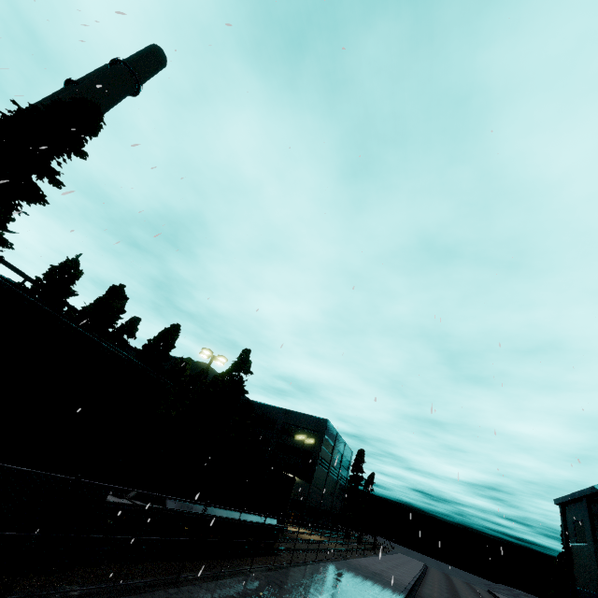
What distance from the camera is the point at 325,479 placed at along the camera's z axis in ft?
173

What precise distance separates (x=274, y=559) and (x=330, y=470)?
41447 mm

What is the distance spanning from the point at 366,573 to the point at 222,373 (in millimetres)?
21290

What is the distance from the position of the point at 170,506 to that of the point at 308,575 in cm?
1072

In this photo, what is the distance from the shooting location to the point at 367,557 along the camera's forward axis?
3741 cm

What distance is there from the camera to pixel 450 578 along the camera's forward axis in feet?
178

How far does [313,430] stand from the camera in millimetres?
51062

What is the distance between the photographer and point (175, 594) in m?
8.31

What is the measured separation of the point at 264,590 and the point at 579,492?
171 ft

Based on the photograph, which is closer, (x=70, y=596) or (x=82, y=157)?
(x=70, y=596)

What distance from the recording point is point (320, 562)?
72.2ft

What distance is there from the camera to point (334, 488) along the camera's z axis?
2304 inches

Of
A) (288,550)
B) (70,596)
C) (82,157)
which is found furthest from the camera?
(288,550)

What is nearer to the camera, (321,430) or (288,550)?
(288,550)

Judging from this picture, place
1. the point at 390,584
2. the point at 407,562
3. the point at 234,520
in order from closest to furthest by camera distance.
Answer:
the point at 234,520 → the point at 390,584 → the point at 407,562

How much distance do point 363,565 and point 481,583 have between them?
71.2 metres

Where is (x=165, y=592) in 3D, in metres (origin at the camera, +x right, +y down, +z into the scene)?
(-3.66, 8.08, 8.22)

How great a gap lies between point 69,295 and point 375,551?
180 ft

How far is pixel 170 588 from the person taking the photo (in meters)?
9.05

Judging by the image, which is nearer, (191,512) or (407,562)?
(191,512)

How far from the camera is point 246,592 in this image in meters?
10.4

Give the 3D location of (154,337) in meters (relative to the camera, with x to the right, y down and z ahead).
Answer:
(-17.06, 4.58, 35.34)

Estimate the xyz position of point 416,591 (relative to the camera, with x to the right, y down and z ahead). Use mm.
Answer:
(10038, 25074, 25594)
